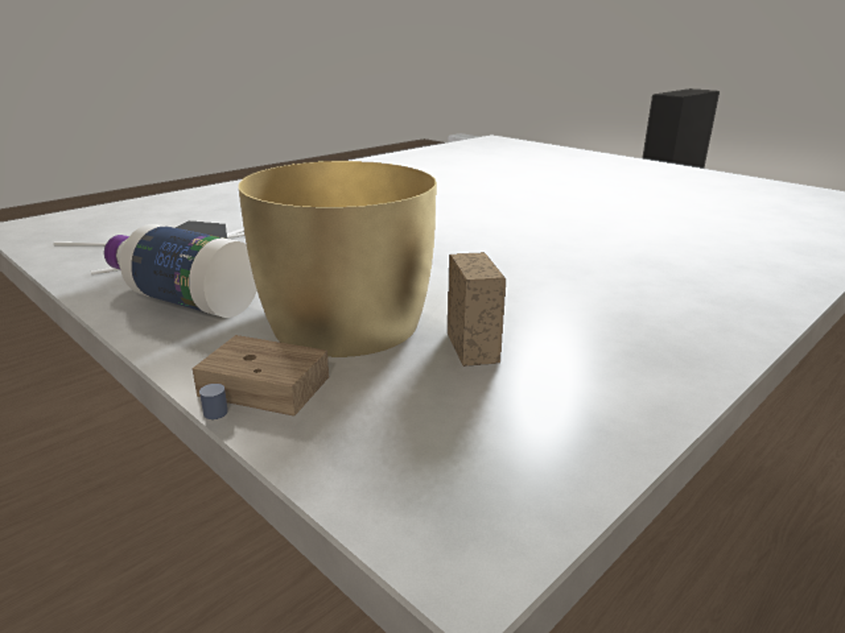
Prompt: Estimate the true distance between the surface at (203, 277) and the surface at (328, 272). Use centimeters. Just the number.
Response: 11.7

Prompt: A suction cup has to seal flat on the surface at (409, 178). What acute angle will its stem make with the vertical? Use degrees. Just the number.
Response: 90

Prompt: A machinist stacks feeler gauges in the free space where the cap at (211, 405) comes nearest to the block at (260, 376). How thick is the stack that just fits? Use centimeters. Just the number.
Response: 0.5

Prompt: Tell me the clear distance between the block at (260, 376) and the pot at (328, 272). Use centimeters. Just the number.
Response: 1.8

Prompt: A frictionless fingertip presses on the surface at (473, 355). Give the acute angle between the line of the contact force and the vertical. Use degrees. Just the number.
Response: 90

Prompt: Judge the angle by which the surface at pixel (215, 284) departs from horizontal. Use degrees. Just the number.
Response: 90

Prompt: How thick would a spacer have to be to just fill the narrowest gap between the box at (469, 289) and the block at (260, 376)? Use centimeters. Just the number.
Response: 9.0

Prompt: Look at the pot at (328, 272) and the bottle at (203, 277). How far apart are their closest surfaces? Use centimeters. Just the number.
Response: 1.6

